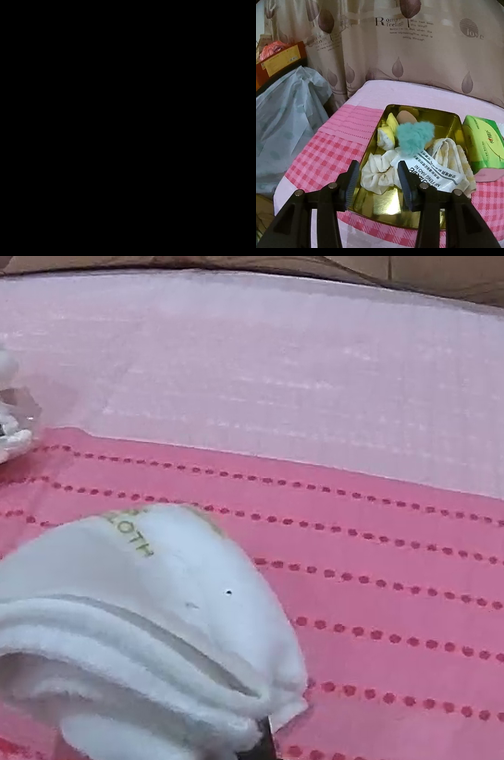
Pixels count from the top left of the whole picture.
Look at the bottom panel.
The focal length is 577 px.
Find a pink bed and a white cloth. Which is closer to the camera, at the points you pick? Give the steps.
Pink bed: pixel (488, 464), depth ≈ 21.2 cm
White cloth: pixel (136, 626), depth ≈ 10.1 cm
Comparison: 10.1 < 21.2
Closer to the camera: white cloth
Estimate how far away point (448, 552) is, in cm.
18.2
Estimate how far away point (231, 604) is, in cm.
11.5
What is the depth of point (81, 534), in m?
0.117
